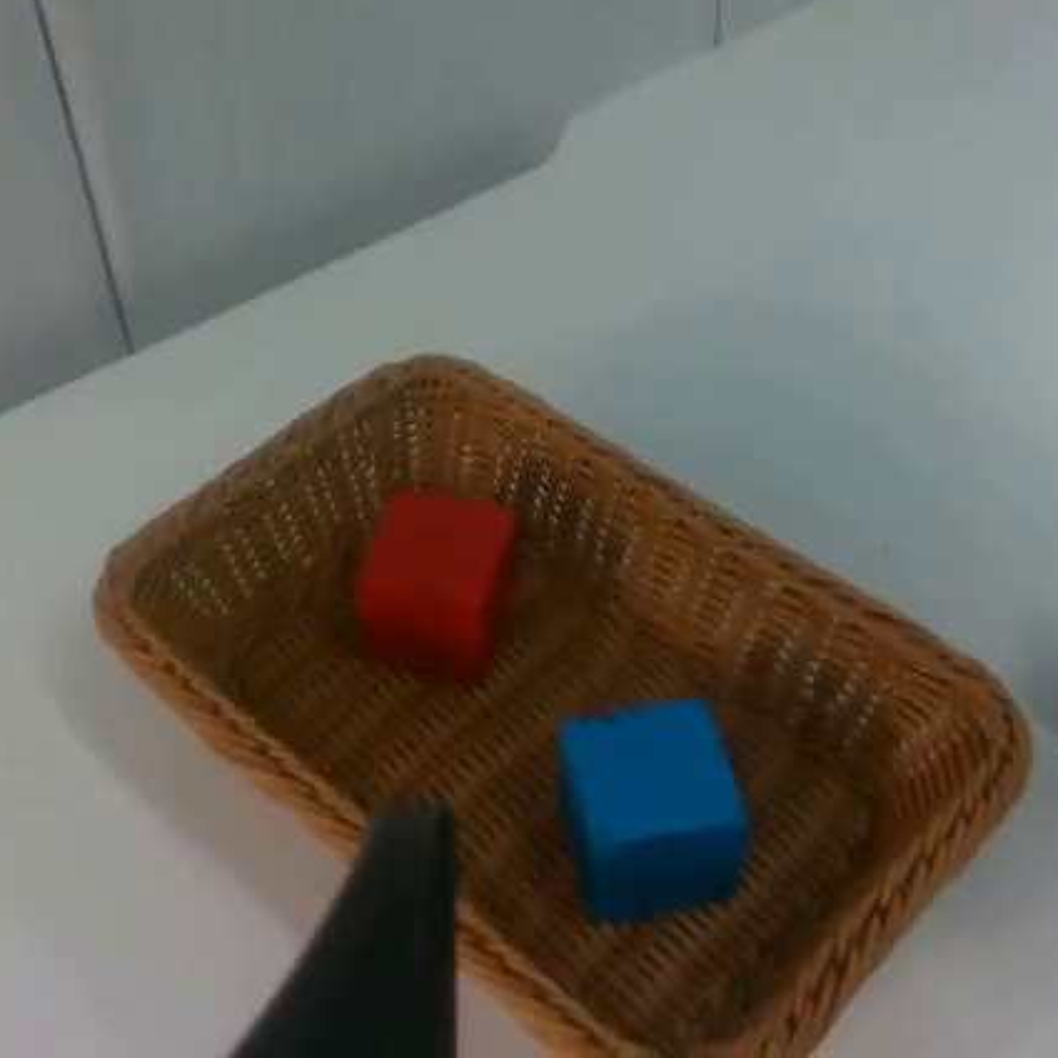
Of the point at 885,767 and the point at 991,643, the point at 991,643 is lower.
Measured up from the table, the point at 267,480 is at 63 mm.
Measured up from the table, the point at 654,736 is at 62 mm.
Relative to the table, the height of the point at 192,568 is 50 mm.
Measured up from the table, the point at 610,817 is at 62 mm.
